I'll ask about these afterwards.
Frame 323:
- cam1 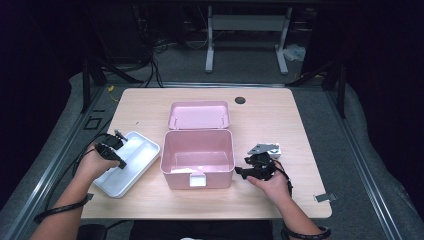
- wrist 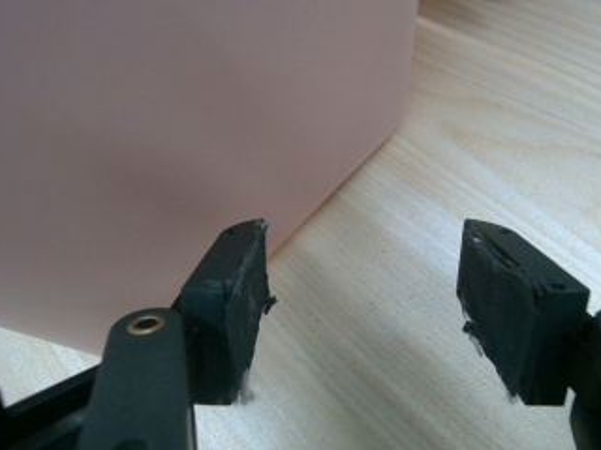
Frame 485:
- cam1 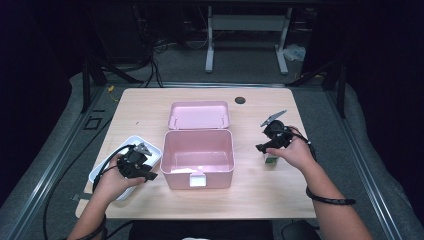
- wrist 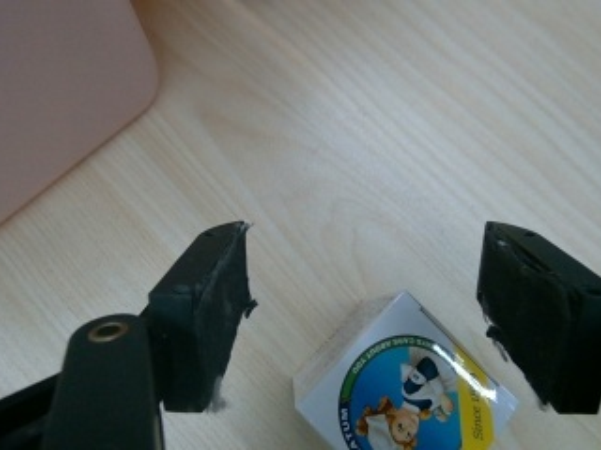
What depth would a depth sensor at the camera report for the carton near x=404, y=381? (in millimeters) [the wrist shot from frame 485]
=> 116 mm
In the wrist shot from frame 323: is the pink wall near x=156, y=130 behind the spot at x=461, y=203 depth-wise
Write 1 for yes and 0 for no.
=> 0
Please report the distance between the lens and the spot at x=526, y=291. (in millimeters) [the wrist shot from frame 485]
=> 79 mm
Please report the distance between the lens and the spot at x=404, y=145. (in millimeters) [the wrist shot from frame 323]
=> 164 mm
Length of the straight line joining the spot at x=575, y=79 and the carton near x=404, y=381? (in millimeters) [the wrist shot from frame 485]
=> 192 mm
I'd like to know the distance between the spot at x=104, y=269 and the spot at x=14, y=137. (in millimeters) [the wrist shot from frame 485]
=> 59 mm
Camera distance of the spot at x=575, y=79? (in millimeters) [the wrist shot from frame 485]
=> 206 mm
